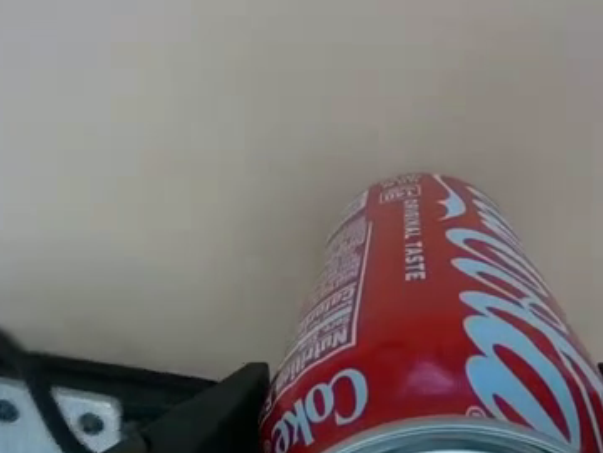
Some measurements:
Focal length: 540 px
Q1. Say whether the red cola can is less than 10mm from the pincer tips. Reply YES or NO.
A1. NO

